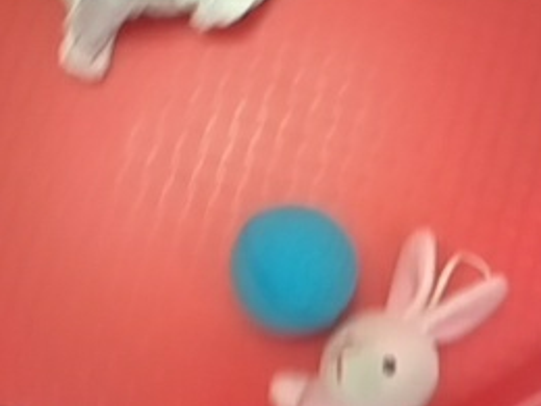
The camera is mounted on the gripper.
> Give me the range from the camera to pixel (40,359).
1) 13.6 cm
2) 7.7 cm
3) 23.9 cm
3)
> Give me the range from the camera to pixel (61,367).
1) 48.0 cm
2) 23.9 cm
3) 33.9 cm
2)
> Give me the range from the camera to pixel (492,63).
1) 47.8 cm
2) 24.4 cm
2)
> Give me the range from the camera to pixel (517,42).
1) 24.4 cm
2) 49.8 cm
1)
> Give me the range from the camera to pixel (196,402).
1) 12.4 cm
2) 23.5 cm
2)
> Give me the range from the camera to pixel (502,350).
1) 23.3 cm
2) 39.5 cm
1)
